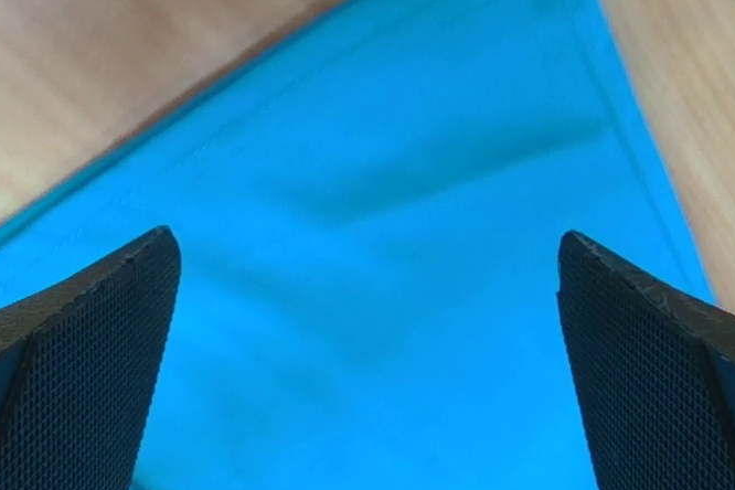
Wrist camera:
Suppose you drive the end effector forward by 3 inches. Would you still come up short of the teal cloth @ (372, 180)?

no

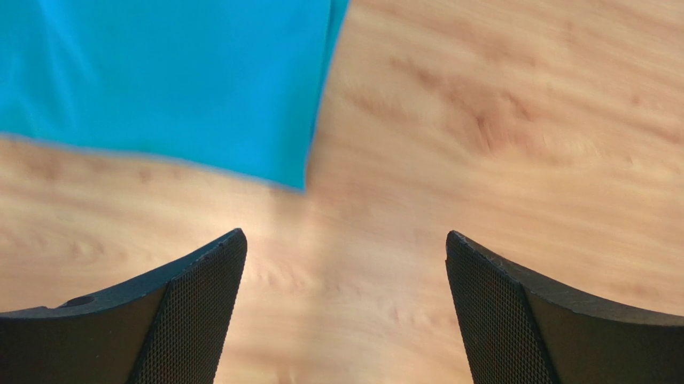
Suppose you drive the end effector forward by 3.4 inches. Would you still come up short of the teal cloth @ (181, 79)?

yes

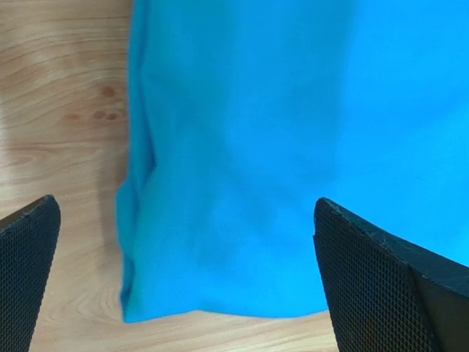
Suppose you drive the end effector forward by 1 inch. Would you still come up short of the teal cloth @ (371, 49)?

yes

